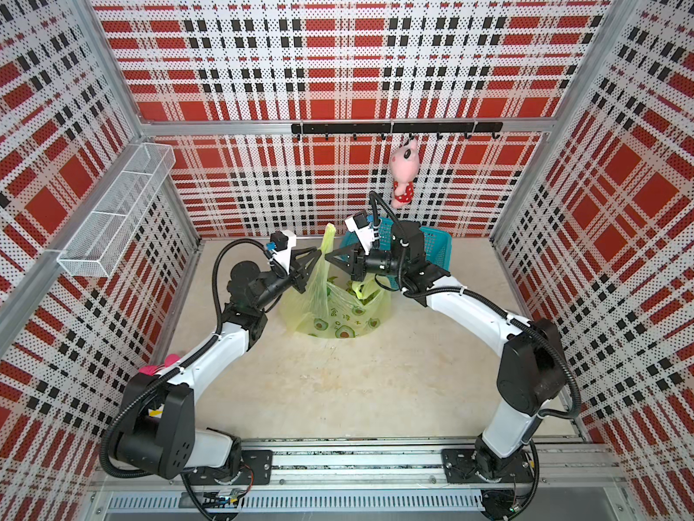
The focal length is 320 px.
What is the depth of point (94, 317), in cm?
75.4
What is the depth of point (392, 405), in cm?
85.1
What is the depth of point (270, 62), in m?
0.799
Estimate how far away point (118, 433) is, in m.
0.431
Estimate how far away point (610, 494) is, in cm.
72.1
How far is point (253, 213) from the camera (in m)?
1.211
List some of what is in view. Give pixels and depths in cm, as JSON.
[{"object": "pink plush toy hanging", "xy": [404, 158], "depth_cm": 92.0}, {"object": "white wire mesh shelf", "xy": [99, 242], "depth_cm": 71.2}, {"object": "black hook rail", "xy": [354, 128], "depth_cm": 89.7}]
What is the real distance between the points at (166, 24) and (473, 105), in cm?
80.3
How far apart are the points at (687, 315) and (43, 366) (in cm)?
123.9
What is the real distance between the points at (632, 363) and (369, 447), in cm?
62.6
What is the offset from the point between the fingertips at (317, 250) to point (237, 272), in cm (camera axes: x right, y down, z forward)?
-15.0, 5.0, -14.0
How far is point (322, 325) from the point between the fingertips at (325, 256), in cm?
22.8
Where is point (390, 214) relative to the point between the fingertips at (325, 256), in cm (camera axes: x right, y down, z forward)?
12.3, -7.0, -18.1
